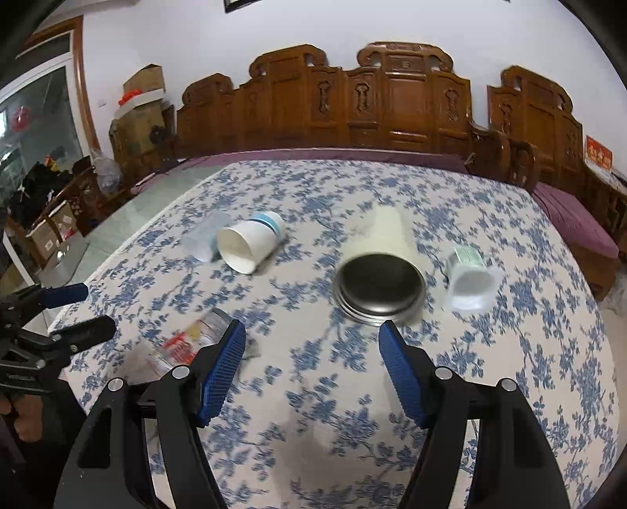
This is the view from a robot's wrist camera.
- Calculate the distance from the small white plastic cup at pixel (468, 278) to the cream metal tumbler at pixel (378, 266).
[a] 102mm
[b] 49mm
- [a]
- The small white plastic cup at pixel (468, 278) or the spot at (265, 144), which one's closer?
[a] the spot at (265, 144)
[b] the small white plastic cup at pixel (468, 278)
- [b]
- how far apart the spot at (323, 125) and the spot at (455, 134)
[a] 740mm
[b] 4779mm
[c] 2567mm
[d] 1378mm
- [a]
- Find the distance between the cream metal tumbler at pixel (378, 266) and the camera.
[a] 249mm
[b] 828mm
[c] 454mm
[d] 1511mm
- [a]
